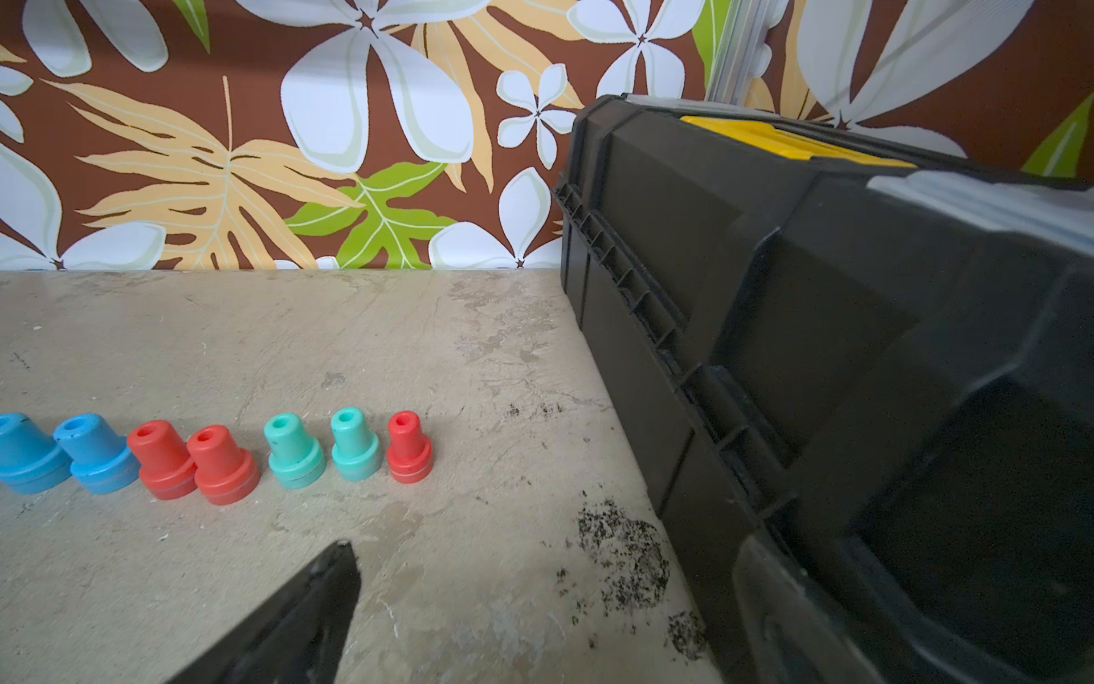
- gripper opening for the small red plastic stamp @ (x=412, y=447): 2.5cm
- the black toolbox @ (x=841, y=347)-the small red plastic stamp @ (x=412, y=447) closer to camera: the black toolbox
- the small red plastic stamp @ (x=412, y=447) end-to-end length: 4.2cm
